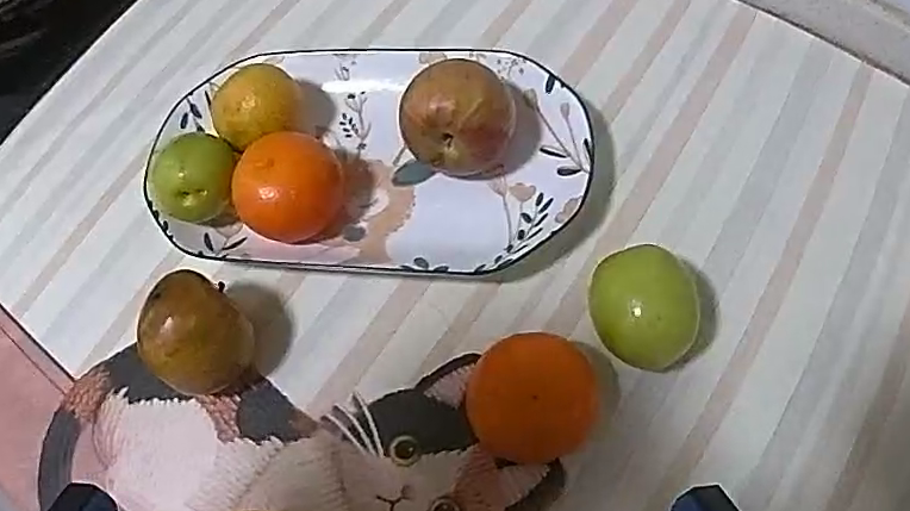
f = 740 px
### In a mirror-image copy of this photo, is the reddish apple at (x=459, y=117) to the left or right of the brownish pear?
Left

### If the orange at (x=290, y=185) shifted slightly left in the frame, would the horizontal distance between the orange at (x=290, y=185) and the reddish apple at (x=459, y=117) shrink?
No

### Dragging the yellow citrus to the right in the image: toward the centre or away from the centre?
Toward the centre

